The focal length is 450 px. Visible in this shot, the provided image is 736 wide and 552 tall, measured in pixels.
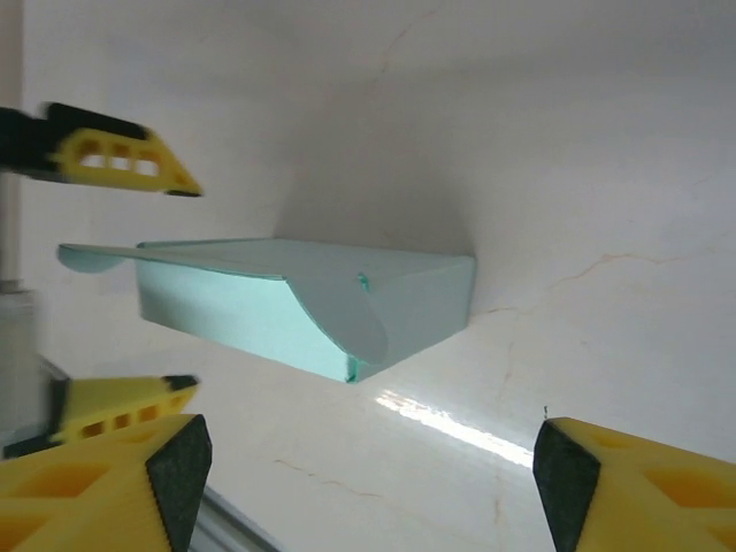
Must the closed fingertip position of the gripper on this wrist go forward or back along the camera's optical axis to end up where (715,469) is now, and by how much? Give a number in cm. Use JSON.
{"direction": "back", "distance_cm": 2.5}

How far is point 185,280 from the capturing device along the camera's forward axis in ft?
0.642

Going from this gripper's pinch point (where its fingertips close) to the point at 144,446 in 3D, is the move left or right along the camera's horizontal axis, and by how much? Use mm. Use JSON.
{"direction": "left", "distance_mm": 39}

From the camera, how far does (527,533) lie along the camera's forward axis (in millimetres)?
236

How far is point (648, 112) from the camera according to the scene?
0.194m

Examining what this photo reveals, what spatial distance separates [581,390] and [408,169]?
149 mm

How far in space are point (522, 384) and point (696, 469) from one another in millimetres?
168

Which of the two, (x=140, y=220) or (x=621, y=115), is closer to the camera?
(x=621, y=115)

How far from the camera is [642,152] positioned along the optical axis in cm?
19.6

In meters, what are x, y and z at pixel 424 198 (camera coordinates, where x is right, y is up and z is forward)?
(0.034, 0.044, 0.258)

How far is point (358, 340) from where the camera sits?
5.67 inches

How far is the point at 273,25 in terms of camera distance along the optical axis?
31.7 cm

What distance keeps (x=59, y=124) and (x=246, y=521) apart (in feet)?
1.084

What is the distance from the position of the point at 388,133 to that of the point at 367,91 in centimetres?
3.1

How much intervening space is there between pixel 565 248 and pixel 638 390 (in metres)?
0.072

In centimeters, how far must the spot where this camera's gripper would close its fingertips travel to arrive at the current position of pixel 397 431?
19.7

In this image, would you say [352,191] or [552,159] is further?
[352,191]

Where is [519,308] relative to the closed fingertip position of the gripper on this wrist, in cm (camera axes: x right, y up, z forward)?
(7.7, 1.7, 13.8)

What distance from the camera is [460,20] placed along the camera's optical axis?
9.42 inches

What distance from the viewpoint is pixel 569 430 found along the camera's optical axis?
0.083 meters

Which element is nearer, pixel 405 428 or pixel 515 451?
pixel 515 451

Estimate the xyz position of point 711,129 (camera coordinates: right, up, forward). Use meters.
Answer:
(0.141, 0.060, 0.182)

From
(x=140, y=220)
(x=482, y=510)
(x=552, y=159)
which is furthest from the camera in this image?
(x=140, y=220)

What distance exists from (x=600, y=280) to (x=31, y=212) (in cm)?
66.3

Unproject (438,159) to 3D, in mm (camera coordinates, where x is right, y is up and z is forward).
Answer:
(41, 65, 252)

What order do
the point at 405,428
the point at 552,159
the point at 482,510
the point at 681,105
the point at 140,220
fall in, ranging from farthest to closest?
the point at 140,220, the point at 405,428, the point at 482,510, the point at 552,159, the point at 681,105

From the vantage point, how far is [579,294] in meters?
0.215
